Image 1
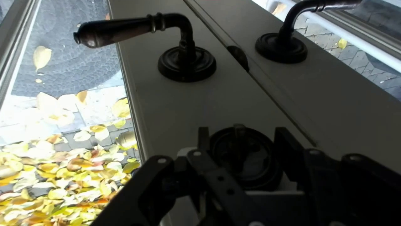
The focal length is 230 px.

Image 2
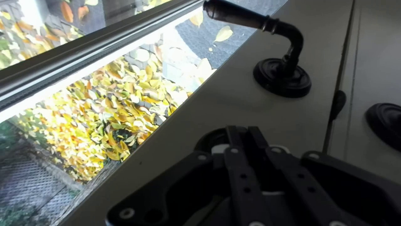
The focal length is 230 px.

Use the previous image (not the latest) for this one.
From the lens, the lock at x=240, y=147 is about 0.167 m away.
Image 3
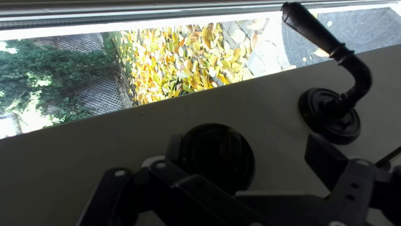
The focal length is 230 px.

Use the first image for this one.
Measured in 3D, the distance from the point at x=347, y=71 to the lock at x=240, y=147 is 0.199 m.
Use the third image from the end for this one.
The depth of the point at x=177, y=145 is 0.192 m.
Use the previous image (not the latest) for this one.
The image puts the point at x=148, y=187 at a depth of 0.098 m.
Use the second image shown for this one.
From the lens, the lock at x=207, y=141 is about 0.183 m away.
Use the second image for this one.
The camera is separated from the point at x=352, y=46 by 0.354 m.
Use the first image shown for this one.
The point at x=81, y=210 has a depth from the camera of 2.233 m.
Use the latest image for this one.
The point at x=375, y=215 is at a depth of 0.184 m.
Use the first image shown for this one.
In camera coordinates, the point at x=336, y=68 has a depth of 0.280 m.
